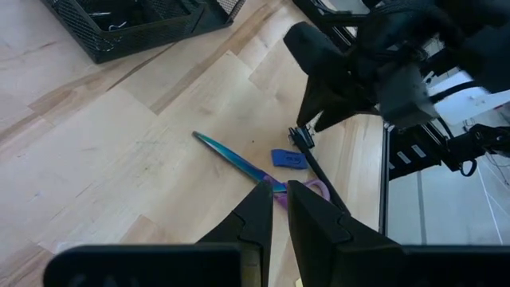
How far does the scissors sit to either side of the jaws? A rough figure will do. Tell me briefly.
Maybe 24 mm left.
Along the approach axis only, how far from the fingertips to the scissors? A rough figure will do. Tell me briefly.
I'd say 154 mm.
